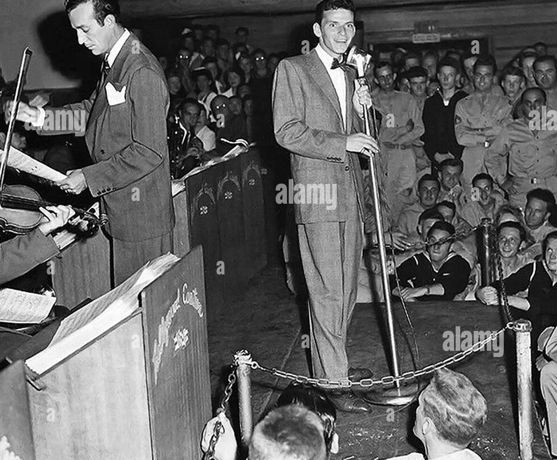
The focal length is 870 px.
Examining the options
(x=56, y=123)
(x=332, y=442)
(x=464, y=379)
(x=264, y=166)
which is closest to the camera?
(x=464, y=379)

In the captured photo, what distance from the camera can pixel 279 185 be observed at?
6.78 meters

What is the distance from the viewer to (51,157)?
5.85 metres

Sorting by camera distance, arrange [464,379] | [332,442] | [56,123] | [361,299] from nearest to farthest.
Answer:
1. [464,379]
2. [332,442]
3. [56,123]
4. [361,299]

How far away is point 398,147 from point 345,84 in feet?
12.8

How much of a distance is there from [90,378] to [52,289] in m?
2.03

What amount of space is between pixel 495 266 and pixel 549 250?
0.60m

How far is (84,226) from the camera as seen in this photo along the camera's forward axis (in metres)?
3.84

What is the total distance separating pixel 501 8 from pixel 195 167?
6241 millimetres

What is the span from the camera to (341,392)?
12.8 feet

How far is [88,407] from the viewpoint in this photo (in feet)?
8.40

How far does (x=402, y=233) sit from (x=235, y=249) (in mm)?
1554

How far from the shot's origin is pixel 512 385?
4.00 m

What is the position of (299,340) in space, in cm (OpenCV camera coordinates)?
(11, 61, 477)

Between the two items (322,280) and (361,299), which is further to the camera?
(361,299)

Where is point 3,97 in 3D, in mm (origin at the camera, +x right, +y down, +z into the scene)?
(-2157, -1039, 6886)

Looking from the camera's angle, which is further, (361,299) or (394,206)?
(394,206)

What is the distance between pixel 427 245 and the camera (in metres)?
5.59

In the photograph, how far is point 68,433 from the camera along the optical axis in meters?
2.58

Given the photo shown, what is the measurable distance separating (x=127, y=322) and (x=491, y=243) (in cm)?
312

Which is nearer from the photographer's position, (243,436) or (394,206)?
(243,436)

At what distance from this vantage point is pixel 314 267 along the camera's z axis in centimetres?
372

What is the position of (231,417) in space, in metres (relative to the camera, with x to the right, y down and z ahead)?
(-0.21, 0.84, 3.91)
